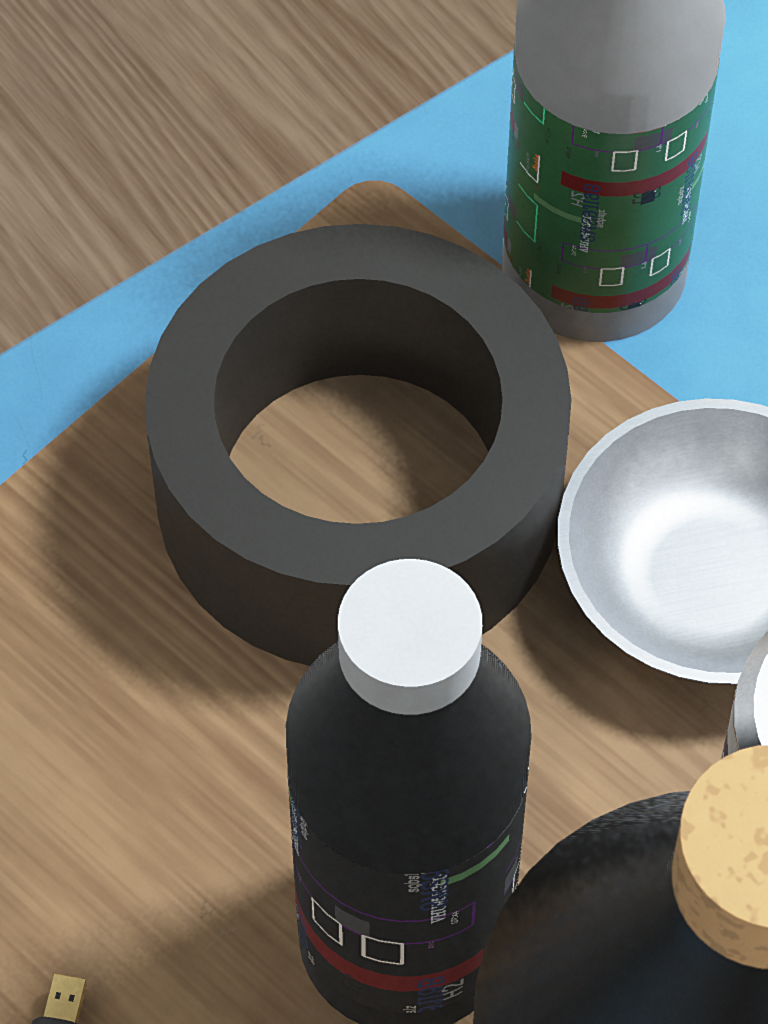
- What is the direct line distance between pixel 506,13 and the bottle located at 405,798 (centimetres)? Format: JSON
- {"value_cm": 152.3}
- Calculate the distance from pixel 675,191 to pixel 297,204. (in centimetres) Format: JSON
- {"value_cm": 12.9}
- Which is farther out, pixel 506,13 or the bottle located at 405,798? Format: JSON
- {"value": "pixel 506,13"}
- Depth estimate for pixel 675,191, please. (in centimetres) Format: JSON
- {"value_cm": 81.9}
